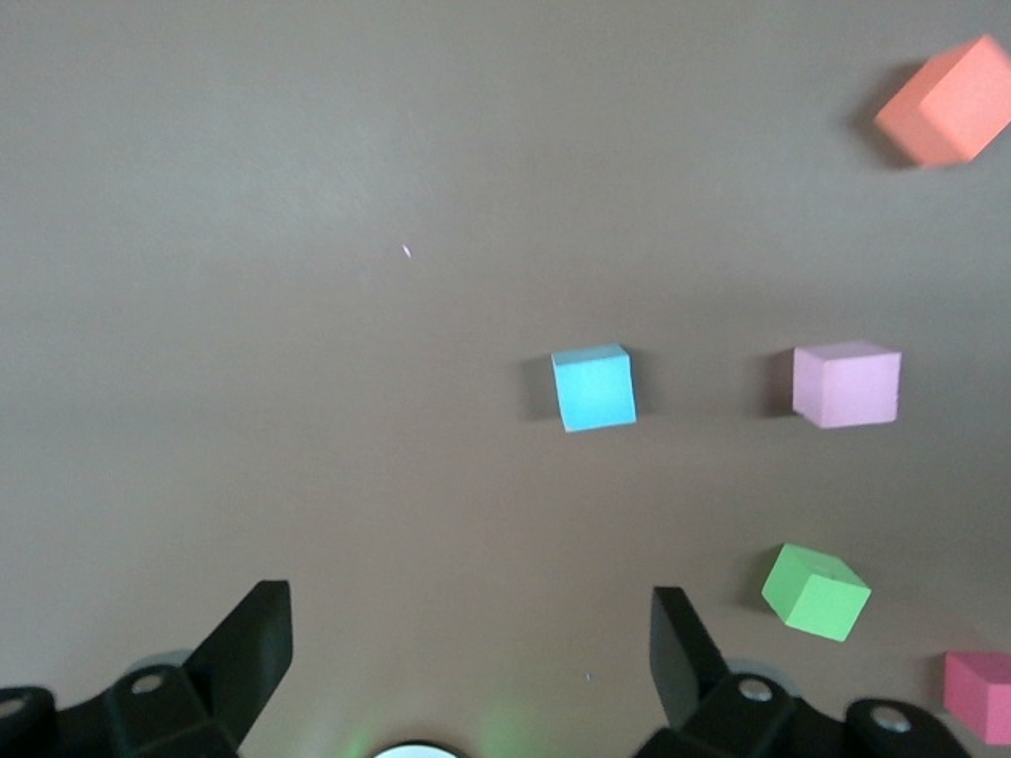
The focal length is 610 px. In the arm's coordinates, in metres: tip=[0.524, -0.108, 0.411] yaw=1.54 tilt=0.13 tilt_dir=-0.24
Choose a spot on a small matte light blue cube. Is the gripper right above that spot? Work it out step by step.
Small matte light blue cube: at (591, 375)
Where the gripper would land: (511, 358)
Offset right in the image ≈ 0.069 m
Offset up in the image ≈ -0.005 m
Image right, in the arm's axes = (cos(yaw), sin(yaw)) = (cos(1.54), sin(1.54)) = (0.031, 1.000)
Image up, in the arm's axes = (-sin(yaw), cos(yaw)) = (-1.000, 0.031)
Move = offset right × image right + offset up × image up = 0.069 × (0.031, 1.000) + (-0.005) × (-1.000, 0.031) = (0.007, 0.069) m
Goal = tip + move = (0.524, -0.108) + (0.007, 0.069) = (0.531, -0.039) m
Length of the move = √(0.007² + 0.069²) = 0.069 m
Lined up (within 0.02 m)? 0.069 ≥ 0.02, so no
